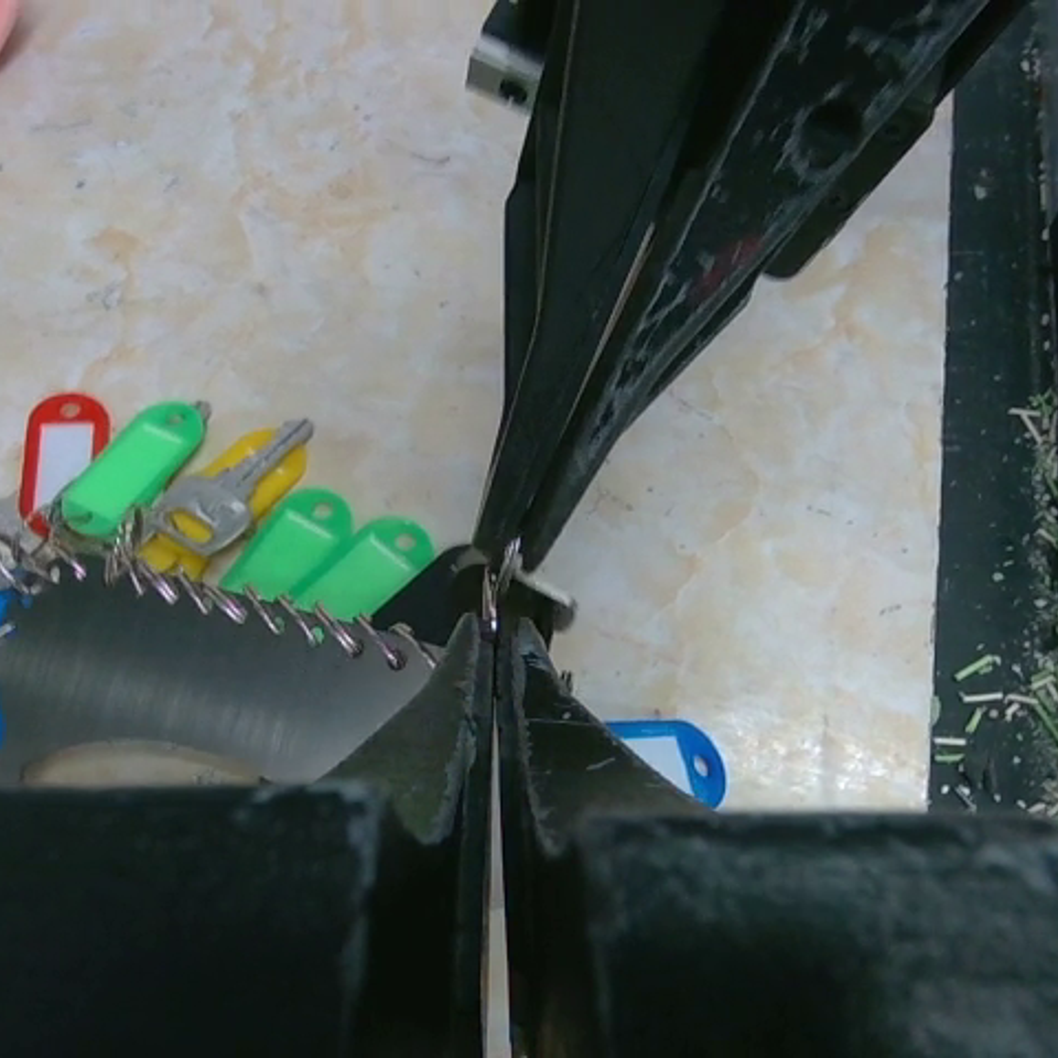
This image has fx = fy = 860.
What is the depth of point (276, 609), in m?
0.179
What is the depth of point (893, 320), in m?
0.271
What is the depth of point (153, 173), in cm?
31.6
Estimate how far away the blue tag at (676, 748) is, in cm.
19.5
